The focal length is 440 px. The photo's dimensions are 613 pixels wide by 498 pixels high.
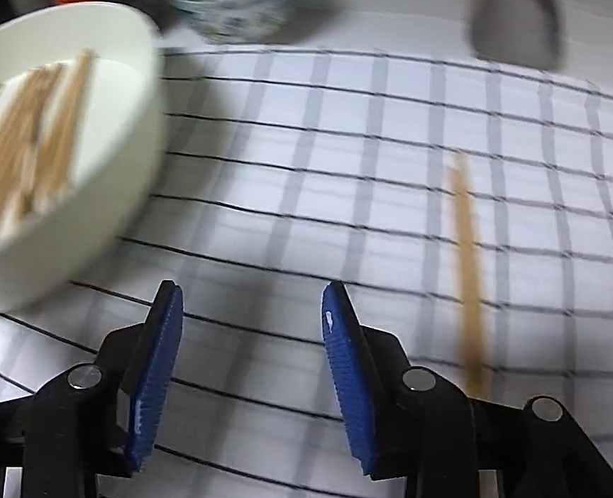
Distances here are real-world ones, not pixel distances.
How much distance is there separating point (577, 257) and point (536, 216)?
0.04m

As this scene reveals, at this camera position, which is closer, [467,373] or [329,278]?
[467,373]

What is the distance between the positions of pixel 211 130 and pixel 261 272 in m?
0.13

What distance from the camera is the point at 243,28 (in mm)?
334

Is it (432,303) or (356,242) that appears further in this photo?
(356,242)

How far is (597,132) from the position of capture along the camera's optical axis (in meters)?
0.29

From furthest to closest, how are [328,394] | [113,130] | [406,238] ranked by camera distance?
[113,130]
[406,238]
[328,394]

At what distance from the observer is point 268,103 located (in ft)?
1.06

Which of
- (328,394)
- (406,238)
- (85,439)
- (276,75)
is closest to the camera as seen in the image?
(85,439)

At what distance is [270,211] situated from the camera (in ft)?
0.92

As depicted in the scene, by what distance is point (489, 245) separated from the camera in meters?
0.26

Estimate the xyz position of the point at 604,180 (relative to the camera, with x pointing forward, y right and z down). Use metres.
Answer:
(0.281, 0.236, -0.044)

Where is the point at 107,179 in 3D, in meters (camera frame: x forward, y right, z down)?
(0.214, -0.106, -0.036)

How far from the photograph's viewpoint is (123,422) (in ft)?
0.23

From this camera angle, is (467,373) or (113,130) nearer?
(467,373)

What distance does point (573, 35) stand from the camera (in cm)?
38.1

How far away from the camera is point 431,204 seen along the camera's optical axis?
0.911 ft

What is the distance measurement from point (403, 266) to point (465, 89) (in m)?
0.16

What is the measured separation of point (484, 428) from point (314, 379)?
0.15 meters

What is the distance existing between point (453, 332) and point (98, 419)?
0.665 feet

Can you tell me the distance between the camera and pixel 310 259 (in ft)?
0.86

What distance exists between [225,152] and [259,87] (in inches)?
2.59

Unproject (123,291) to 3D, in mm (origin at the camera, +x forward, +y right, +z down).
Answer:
(250, -111, 28)
